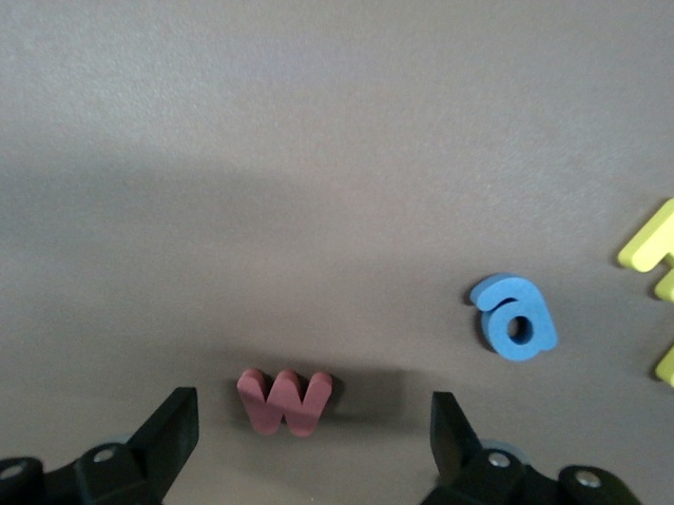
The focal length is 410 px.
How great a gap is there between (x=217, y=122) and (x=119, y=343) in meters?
0.094

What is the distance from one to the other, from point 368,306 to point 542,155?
3.35 inches

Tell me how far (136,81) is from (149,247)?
6.0cm

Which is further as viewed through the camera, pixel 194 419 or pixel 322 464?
pixel 322 464

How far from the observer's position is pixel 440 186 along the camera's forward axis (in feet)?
0.494

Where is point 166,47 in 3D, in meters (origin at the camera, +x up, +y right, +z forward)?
(0.072, -0.060, 0.144)

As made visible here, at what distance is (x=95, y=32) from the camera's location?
0.472 feet

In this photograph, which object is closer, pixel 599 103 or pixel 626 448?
pixel 599 103

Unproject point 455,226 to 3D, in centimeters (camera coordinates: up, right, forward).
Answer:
(1.0, 4.4, 15.3)

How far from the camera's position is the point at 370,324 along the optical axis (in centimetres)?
15.9

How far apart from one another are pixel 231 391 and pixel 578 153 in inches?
6.34

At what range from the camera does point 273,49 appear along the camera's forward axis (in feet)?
0.472

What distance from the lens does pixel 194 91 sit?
0.146 m

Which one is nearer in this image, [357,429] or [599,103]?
[599,103]

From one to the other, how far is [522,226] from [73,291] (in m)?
0.174

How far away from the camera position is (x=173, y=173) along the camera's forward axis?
15.1 centimetres

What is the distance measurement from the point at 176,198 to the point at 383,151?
0.078 metres

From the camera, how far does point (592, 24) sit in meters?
0.141

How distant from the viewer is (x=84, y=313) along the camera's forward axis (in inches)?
6.28

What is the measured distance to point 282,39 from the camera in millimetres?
143

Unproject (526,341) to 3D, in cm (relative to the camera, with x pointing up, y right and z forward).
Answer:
(-3.3, 7.1, 15.2)
